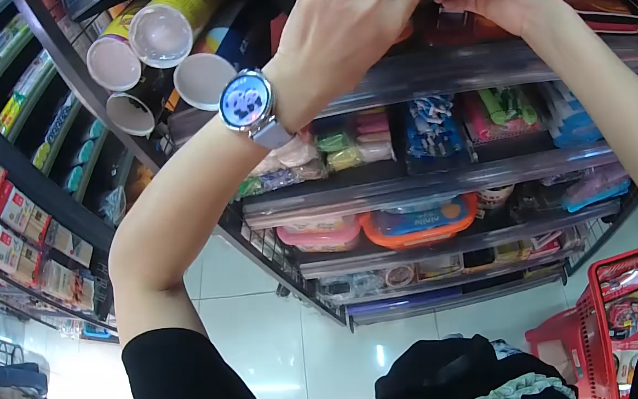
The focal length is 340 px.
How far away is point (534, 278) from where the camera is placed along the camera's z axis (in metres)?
1.145

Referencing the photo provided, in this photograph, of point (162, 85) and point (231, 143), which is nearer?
point (231, 143)

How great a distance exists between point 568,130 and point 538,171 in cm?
11.4

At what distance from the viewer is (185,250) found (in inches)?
9.57

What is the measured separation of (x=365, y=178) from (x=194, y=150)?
40.1cm

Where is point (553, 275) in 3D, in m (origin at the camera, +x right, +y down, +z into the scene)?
(0.959, 0.336, 1.126)

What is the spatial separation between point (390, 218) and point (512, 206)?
305 mm

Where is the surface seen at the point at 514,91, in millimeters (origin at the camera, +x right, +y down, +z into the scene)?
(350, -194, 511)

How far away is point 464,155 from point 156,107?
0.492m

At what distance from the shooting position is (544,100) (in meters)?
0.490

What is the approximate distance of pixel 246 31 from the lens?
1.087 ft

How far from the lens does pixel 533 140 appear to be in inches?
19.18

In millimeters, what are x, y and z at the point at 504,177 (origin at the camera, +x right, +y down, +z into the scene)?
(347, -40, 567)

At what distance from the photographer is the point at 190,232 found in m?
0.239

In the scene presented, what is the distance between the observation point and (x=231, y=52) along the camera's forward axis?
0.988 ft

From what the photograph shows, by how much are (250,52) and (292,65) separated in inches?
5.23

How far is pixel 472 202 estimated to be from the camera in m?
0.661

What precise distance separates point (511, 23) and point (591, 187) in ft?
2.007

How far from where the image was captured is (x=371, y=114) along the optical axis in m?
0.602
